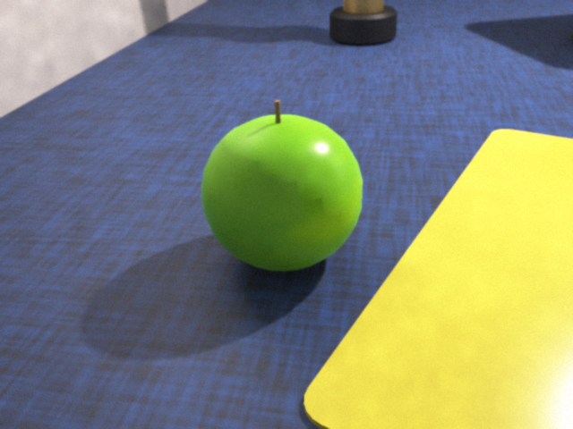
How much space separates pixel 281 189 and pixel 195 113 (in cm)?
26.7

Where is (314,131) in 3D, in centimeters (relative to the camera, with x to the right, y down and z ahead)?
(1.2, -3.7, 24.0)

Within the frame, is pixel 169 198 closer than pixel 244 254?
No

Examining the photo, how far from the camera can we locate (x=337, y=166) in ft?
0.770

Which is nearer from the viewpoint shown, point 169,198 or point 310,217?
point 310,217

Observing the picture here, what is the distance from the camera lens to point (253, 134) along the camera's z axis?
0.782 feet

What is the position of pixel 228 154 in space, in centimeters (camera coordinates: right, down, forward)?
(-2.5, -2.6, 23.7)

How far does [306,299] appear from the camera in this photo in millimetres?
248

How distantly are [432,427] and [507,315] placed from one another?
0.070 metres

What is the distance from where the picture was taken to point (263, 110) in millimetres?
468

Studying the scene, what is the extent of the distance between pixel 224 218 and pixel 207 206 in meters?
0.013

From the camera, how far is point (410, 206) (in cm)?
31.6

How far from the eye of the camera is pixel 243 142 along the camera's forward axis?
0.777 feet

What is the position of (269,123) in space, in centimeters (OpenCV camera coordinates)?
(-0.8, -4.1, 24.4)

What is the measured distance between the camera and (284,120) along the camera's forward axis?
24.7 cm

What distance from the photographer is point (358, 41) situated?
640mm

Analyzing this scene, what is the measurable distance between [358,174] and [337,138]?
1.9cm

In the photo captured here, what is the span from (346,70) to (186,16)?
0.403 m

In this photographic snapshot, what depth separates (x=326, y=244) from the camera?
240mm
